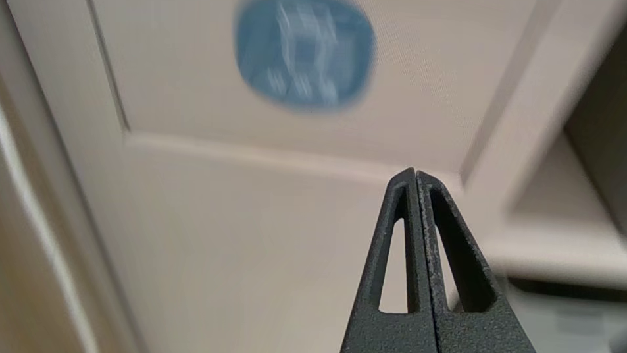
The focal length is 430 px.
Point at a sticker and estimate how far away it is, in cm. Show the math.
Location: (303, 30)
Endpoints: (236, 43), (372, 52)
Size in the image = √((372 − 236)² + (52 − 43)²) = 136 px
True size ≈ 9.7 cm
Distance from the camera = focal length × true size ÷ size in the image = 430 × 9.7 ÷ 136 = 30.7 cm
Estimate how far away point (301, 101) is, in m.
0.346
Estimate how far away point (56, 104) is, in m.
0.323
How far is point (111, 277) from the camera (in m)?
0.479
